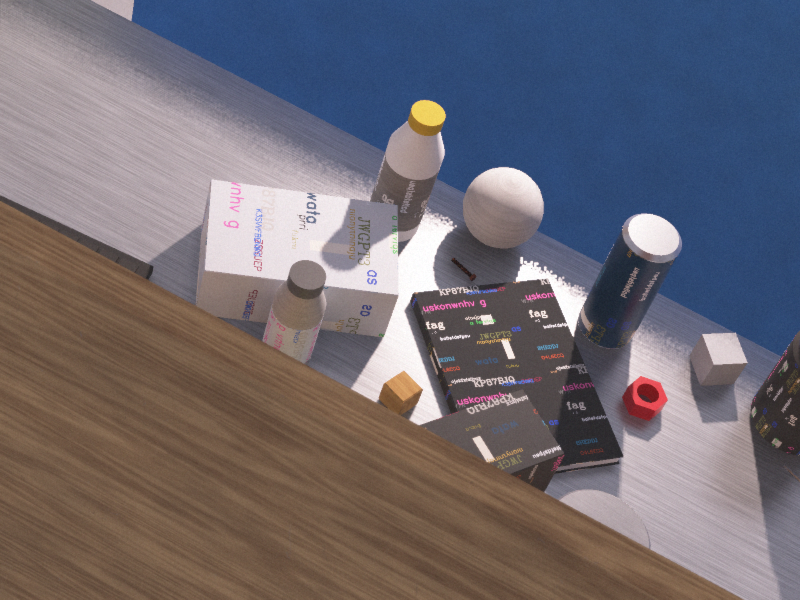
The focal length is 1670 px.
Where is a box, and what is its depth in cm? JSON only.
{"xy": [288, 234], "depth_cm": 142.6}
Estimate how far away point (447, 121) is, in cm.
203.2
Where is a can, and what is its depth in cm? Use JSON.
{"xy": [629, 280], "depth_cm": 143.0}
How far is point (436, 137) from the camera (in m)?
1.444
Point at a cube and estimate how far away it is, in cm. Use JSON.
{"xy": [400, 393], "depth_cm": 139.7}
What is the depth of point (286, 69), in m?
2.093
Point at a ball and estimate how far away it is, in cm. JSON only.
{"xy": [503, 207], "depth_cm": 149.7}
